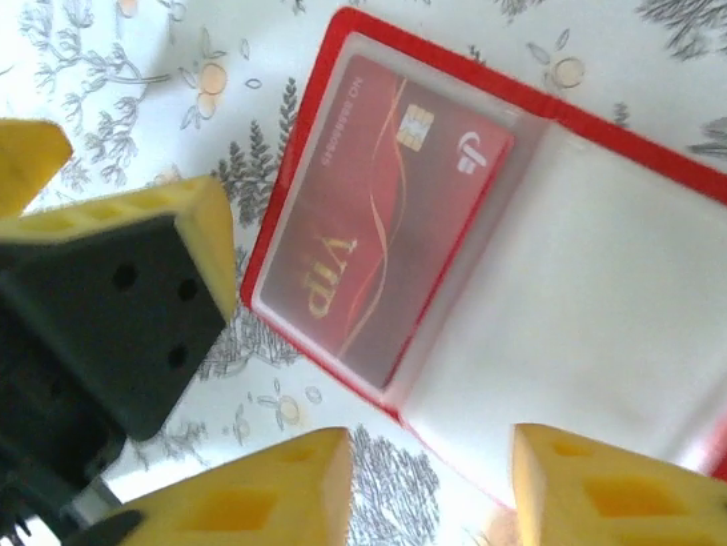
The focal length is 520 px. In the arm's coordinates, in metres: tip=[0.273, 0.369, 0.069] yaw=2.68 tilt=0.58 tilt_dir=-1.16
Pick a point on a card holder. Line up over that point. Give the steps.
Card holder: pixel (622, 333)
Spot straight below the gripper: (524, 362)
Offset right in the image ≈ 0.026 m
Offset up in the image ≈ 0.011 m
Image right, in the arm's axes = (cos(yaw), sin(yaw)) = (cos(2.68), sin(2.68)) = (-0.895, 0.445)
Image up, in the arm's axes = (-sin(yaw), cos(yaw)) = (-0.445, -0.895)
Move = offset right × image right + offset up × image up = 0.026 × (-0.895, 0.445) + 0.011 × (-0.445, -0.895) = (-0.028, 0.002) m
Target = tip + move = (0.273, 0.369) + (-0.028, 0.002) = (0.245, 0.371) m
Distance to move = √((-0.028)² + 0.002²) = 0.028 m
Already lined up (within 0.02 m)? 0.028 ≥ 0.02, so no
